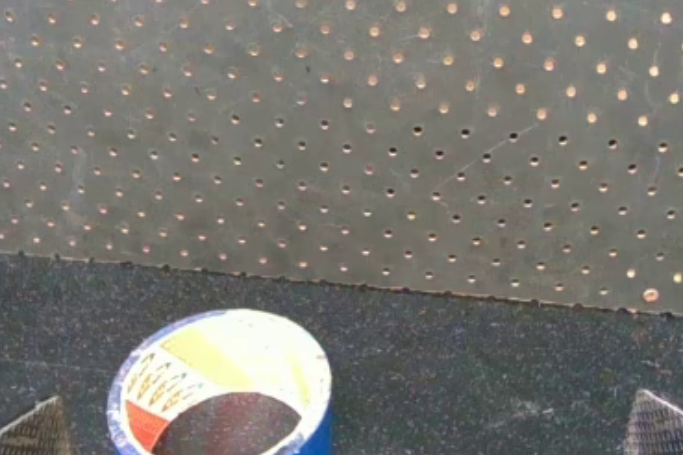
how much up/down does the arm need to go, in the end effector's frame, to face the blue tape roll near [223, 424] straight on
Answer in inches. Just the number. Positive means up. -5.8
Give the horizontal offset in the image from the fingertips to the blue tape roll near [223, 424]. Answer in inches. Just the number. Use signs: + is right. -2.4
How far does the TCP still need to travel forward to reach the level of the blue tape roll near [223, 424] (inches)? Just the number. 5.1
